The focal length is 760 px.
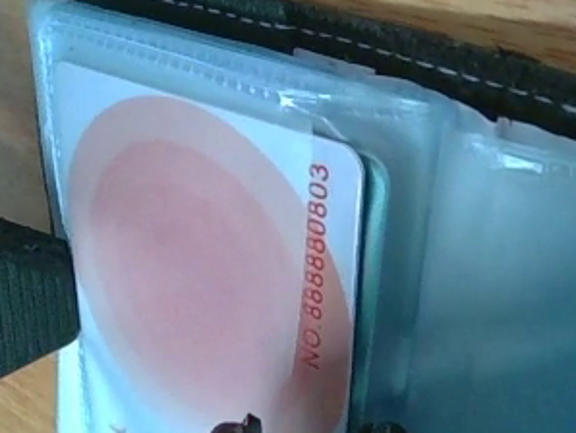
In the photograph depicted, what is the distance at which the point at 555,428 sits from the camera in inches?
2.98

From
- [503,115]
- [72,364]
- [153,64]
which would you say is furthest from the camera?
[72,364]

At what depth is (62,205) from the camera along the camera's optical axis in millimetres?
125

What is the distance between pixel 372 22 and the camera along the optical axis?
8.6 centimetres

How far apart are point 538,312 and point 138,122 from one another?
56mm

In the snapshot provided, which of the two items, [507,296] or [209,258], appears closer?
[507,296]

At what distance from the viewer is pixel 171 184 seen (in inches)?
3.92

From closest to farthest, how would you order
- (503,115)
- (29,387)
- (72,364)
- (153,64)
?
(503,115) → (153,64) → (72,364) → (29,387)

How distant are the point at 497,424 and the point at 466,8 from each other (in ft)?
0.144

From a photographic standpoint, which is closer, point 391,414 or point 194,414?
point 391,414

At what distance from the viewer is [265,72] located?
0.086 m

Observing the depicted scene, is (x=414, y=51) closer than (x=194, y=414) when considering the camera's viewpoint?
Yes

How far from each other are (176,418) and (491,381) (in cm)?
5.3

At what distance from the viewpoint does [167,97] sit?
9.6 centimetres

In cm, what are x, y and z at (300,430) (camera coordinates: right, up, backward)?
(0.2, -2.7, -9.7)

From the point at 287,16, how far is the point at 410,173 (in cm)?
2.7

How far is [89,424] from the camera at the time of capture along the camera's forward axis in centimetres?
13.6

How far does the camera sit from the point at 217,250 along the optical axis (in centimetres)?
9.7

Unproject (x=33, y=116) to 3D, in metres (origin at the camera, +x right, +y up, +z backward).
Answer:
(-0.048, 0.019, -0.143)

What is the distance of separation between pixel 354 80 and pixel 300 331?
31 millimetres

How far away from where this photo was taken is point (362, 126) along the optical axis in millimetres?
80

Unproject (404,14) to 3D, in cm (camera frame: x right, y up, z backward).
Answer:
(1.3, 2.3, -8.4)

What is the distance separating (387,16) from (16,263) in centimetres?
7.2
